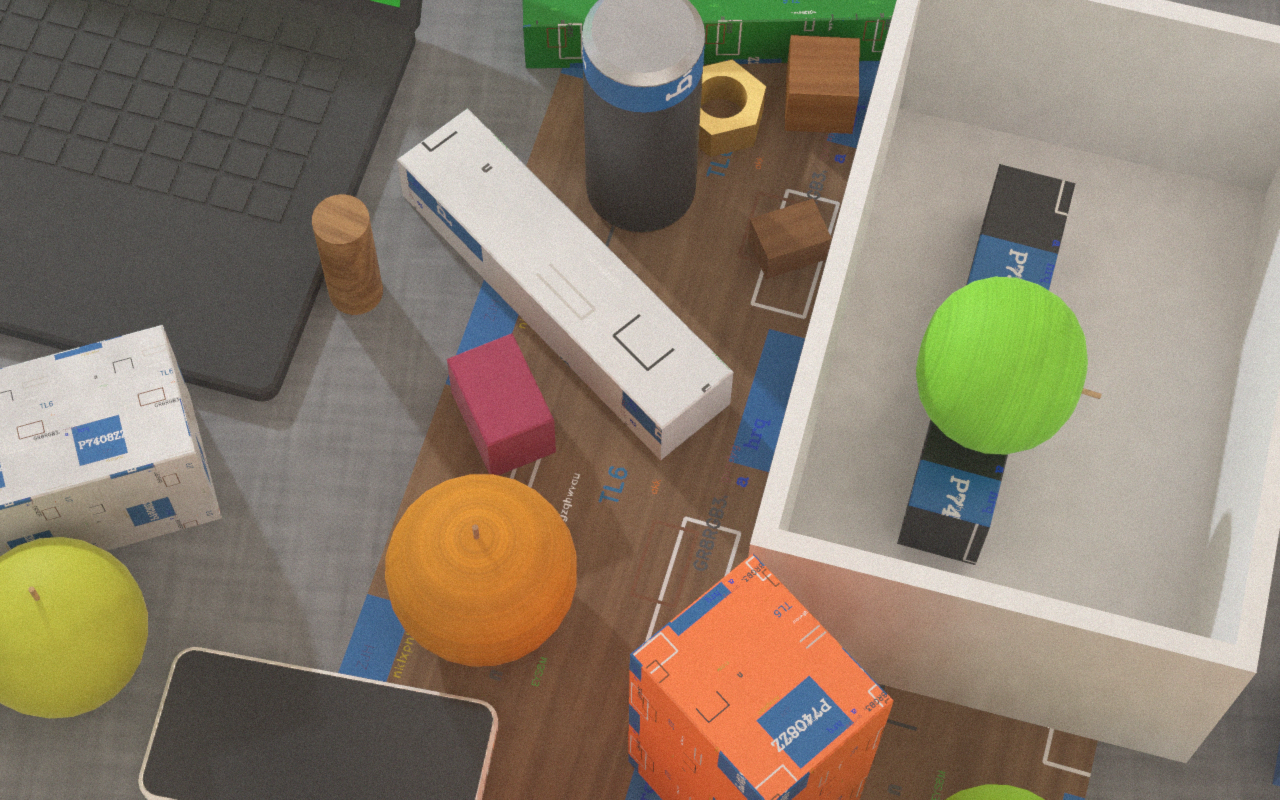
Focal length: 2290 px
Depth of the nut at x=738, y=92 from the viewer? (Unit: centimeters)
111.8
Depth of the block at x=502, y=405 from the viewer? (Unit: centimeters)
101.6
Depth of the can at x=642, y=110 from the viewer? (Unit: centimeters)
99.5
